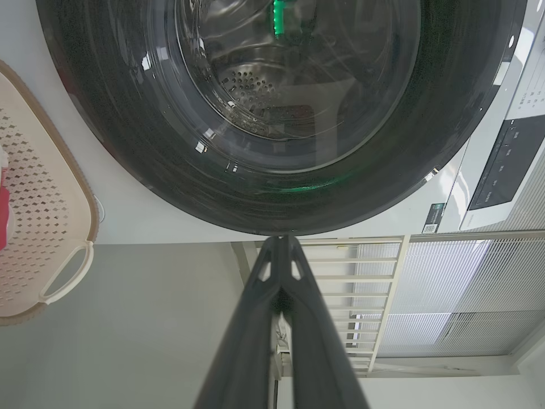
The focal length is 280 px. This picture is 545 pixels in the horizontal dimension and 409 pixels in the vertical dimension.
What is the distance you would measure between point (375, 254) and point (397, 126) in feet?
5.784

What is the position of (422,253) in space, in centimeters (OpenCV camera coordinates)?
(111.5, 36.2, 198.2)

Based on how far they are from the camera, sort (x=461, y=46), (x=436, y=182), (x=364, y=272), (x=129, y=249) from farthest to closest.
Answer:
(x=364, y=272) > (x=129, y=249) > (x=436, y=182) > (x=461, y=46)

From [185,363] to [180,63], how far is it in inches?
42.72

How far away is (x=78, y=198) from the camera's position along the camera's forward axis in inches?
18.47

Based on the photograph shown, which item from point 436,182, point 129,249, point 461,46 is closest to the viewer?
point 461,46

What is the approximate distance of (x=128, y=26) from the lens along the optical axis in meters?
0.317

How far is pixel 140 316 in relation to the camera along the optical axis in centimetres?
81.4

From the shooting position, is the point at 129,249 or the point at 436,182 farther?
the point at 129,249

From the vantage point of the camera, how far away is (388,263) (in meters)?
1.953

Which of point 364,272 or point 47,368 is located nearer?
point 47,368

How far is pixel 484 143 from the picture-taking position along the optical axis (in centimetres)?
38.6

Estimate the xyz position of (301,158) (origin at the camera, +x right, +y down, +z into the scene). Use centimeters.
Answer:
(4.6, -6.8, 42.3)

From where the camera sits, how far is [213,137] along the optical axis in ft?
1.407

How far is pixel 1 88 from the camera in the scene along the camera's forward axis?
1.179ft

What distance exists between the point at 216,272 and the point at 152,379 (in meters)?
0.692

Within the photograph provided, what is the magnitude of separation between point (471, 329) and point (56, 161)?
10.917ft

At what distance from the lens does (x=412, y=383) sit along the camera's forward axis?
2.739 m

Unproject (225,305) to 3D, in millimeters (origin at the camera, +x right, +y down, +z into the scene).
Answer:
(-267, 591, 1577)

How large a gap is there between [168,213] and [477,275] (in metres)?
2.458

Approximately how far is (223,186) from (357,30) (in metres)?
0.266

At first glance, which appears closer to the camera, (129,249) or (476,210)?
(476,210)

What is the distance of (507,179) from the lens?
426 mm
